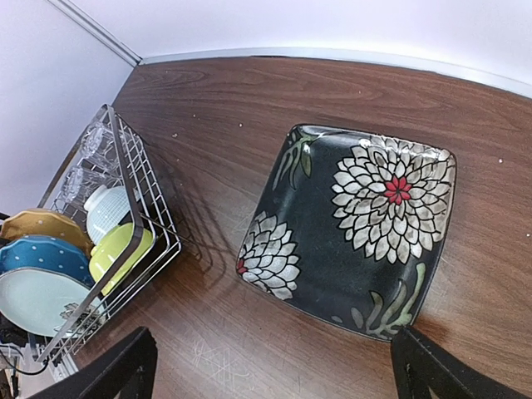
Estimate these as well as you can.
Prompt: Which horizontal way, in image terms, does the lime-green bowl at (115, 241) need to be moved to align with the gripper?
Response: Right

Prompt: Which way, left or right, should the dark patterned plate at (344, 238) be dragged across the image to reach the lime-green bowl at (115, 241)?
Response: Left

